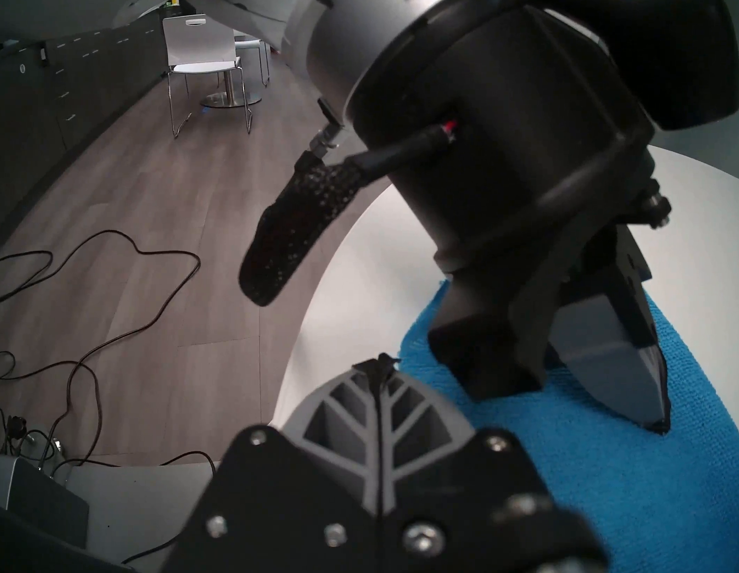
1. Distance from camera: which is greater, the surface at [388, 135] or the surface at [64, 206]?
the surface at [64, 206]
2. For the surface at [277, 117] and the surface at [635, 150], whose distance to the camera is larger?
the surface at [277, 117]
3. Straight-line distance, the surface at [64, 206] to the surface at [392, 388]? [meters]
2.313 m
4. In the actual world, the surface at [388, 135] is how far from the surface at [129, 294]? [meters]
1.431 m
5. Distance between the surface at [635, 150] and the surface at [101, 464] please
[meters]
1.114 m
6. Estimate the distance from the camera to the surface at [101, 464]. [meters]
0.747 m
